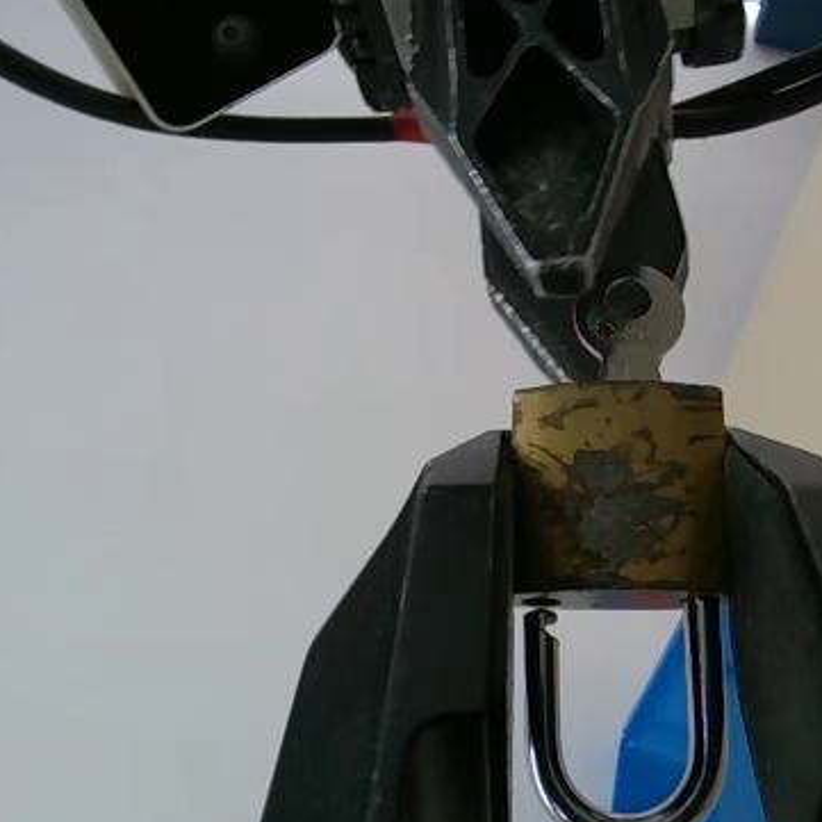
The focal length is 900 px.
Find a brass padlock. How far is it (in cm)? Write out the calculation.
Position in the image: (615, 508)
Edges: (617, 381), (620, 590)
Span in the image = √((620 - 617)² + (590 - 381)²) = 209 px
True span ≈ 2.1 cm
Distance = focal length × true span / span in the image = 900 × 2.1 / 209 = 9.0 cm
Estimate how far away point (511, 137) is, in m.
0.09
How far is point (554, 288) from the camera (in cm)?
9.6
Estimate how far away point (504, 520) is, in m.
0.08
